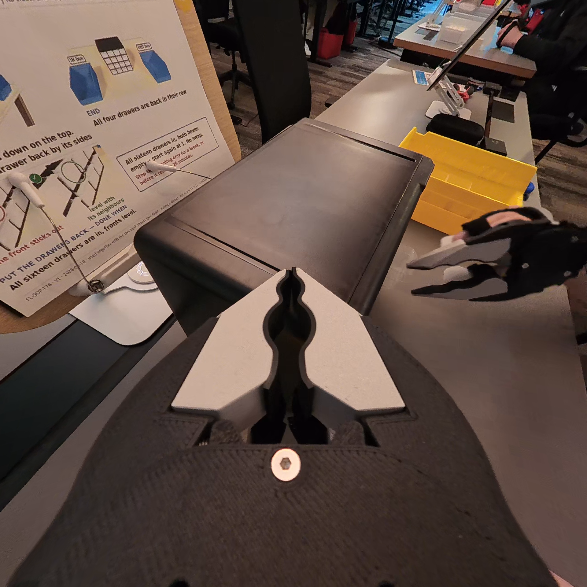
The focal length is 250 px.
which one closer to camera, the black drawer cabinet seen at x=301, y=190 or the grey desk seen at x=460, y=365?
The black drawer cabinet.
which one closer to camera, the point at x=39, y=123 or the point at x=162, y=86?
The point at x=39, y=123.
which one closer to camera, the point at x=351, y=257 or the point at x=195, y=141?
The point at x=351, y=257.
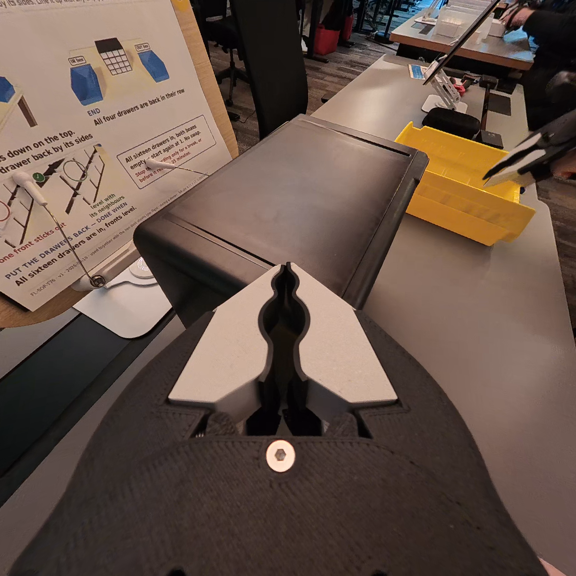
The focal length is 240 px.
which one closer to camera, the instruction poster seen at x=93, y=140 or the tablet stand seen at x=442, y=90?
The instruction poster.
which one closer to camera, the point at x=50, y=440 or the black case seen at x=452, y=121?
The point at x=50, y=440.
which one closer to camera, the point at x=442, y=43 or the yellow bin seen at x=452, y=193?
The yellow bin seen at x=452, y=193.
